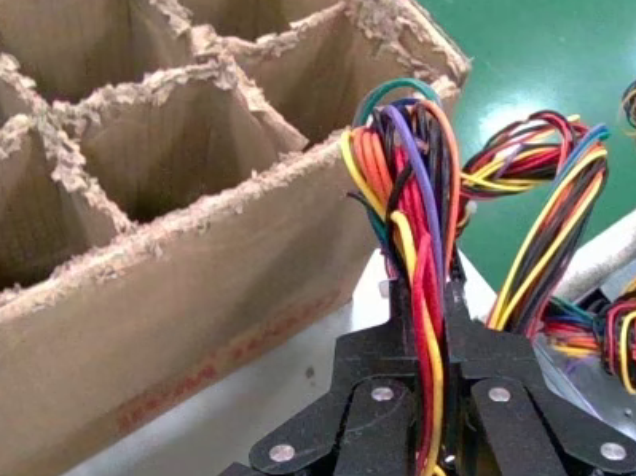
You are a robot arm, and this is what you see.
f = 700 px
- Which of point (622, 250) and point (123, 335) is at the greater distance from the camera?
- That would be point (622, 250).
- depth of point (56, 277)
- Close to 277 mm.
- Find the difference in distance from the camera, point (620, 242) versus point (72, 357).
- Roughly 79 mm.
- Looking at this photo, what's the depth of point (243, 344)?
- It's 493 mm away.
- depth from camera for point (273, 144)
- The depth is 373 mm.
- How far is point (243, 344) away from point (72, 357)?
- They're about 185 mm apart.
